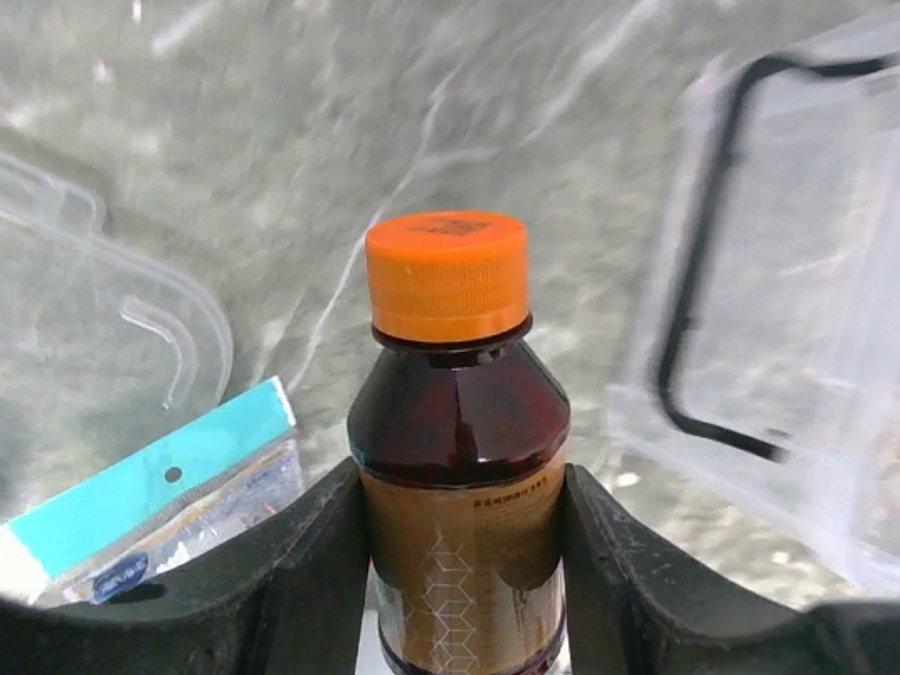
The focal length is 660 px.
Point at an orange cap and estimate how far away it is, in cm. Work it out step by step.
Position in the image: (450, 273)
Endpoints: (369, 277), (527, 277)
Size in the image = 527 - 369 = 158 px
Physical size: about 2.7 cm
Depth = focal length * physical size / size in the image = 660 * 2.7 / 158 = 11.3 cm
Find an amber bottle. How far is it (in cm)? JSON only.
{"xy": [460, 416], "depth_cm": 11.3}
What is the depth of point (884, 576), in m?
0.17
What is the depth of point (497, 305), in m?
0.11
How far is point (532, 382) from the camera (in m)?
0.12
